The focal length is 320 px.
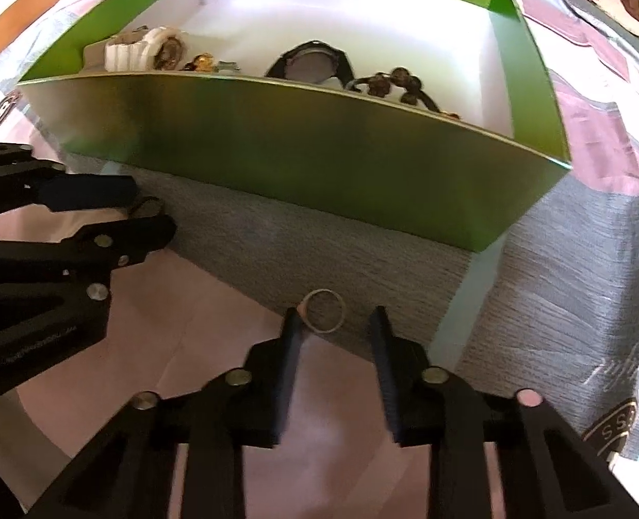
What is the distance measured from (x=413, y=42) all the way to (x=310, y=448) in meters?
0.270

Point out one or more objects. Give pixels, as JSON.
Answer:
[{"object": "silver ring", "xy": [323, 310]}]

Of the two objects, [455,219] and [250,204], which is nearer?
[455,219]

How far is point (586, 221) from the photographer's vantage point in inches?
5.64

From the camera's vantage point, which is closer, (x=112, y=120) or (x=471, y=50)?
(x=112, y=120)

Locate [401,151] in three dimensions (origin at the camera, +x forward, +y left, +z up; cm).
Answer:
(9.3, -2.6, 3.4)

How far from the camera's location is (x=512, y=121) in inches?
4.78

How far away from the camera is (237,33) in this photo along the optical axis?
0.203 metres

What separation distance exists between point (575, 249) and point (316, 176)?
0.492ft

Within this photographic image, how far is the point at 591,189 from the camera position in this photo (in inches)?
5.92

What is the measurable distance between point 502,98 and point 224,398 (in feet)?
0.614

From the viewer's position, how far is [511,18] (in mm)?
121

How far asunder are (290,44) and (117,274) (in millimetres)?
192

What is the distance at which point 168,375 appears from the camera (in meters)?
0.122

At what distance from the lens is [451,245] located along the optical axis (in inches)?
5.52

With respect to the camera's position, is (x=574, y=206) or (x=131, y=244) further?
(x=574, y=206)

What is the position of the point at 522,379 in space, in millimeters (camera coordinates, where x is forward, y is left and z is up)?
(117, -92, -58)

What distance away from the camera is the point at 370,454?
111 mm
